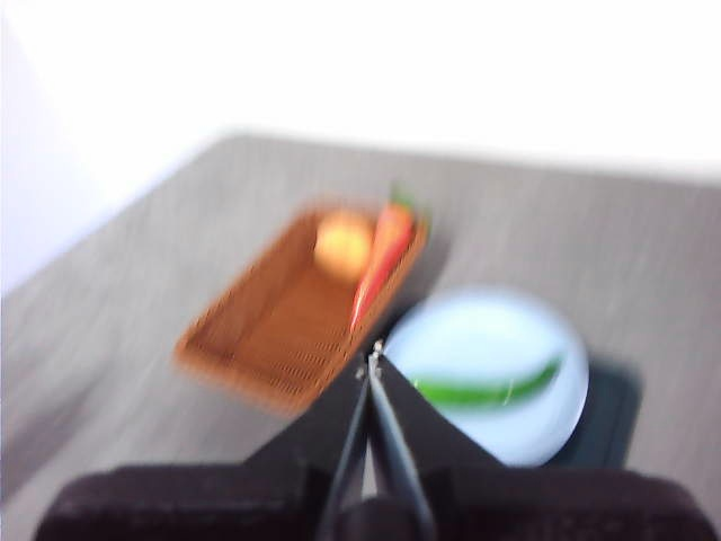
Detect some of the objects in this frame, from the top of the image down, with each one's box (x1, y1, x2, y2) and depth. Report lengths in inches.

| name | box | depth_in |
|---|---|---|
| red carrot | [350, 203, 413, 330] | 23.7 |
| brown tray | [176, 207, 427, 413] | 23.6 |
| orange fruit | [314, 210, 373, 282] | 24.2 |
| white plate | [384, 287, 588, 465] | 21.4 |
| green chili pepper | [412, 355, 562, 408] | 19.1 |

